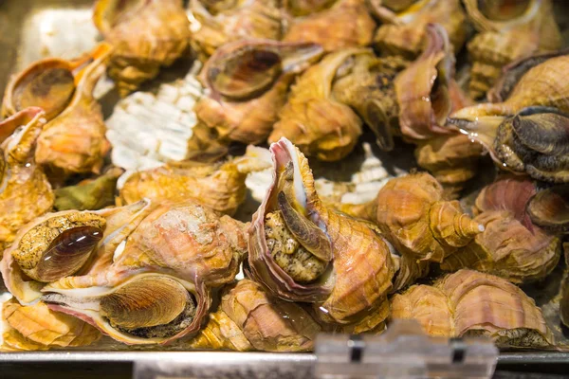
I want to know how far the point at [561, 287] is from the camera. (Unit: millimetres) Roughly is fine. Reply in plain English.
Its depth is about 501 millimeters.
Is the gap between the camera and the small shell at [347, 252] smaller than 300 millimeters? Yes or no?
no
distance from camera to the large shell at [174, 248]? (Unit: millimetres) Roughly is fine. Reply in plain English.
It's about 448 millimeters away.
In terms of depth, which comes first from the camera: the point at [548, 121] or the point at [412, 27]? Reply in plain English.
Looks like the point at [548, 121].
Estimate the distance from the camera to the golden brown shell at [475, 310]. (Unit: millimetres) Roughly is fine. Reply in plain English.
I'd estimate 440 millimeters.
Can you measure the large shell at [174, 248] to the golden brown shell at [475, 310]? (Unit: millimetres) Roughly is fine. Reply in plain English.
Straight line: 173 millimeters.
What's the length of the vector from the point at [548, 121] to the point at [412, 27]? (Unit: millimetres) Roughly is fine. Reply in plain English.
Roughly 144 millimeters.
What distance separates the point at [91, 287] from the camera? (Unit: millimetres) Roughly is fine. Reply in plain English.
It's roughly 445 millimeters from the lens.
